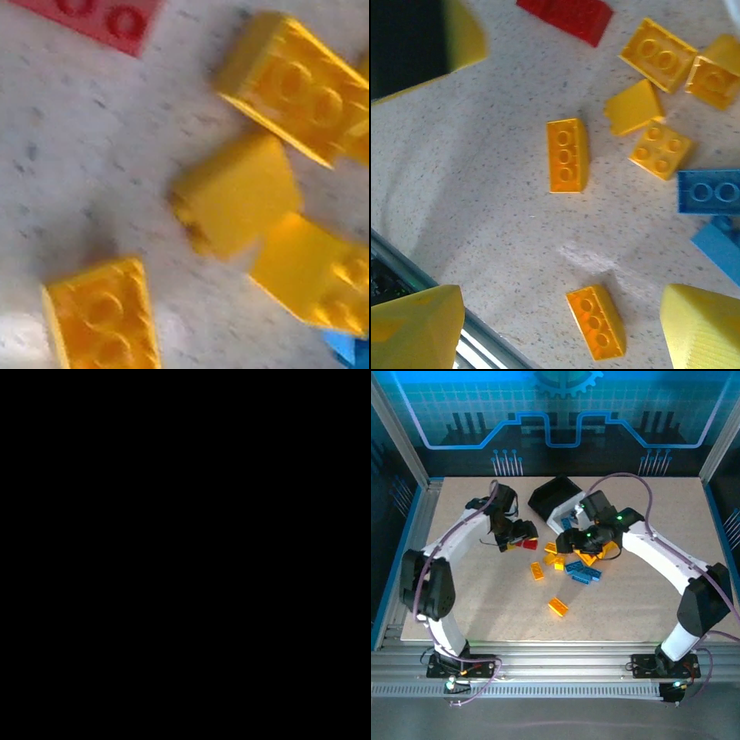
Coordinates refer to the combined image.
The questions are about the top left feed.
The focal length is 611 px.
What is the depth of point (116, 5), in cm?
17.1
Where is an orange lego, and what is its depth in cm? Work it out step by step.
Pixel: (105, 346)
Opposite edges: (56, 359), (156, 340)
Span in pixels = sqrt((156 - 56)^2 + (359 - 340)^2) = 102 px
True span: about 3.4 cm
Depth = focal length * true span / span in pixels = 611 * 3.4 / 102 = 20.4 cm
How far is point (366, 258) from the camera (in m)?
0.21
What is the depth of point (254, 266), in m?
0.24
